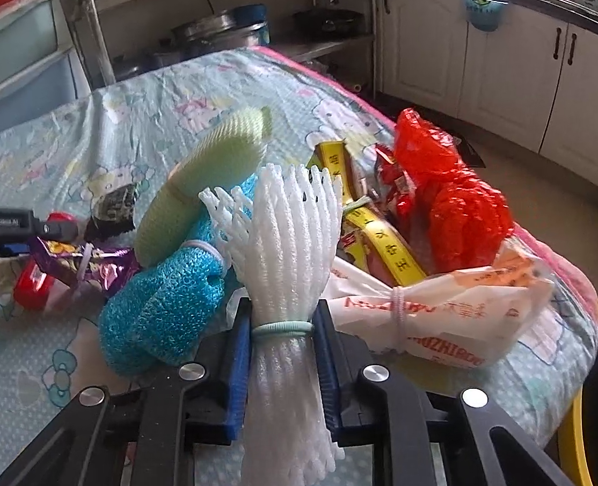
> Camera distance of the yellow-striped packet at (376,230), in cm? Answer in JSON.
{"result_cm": 20.2}
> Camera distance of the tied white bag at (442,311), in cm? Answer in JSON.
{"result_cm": 14.5}
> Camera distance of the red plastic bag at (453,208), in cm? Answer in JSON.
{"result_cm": 18.5}
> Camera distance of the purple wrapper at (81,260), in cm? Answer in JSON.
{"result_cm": 19.0}
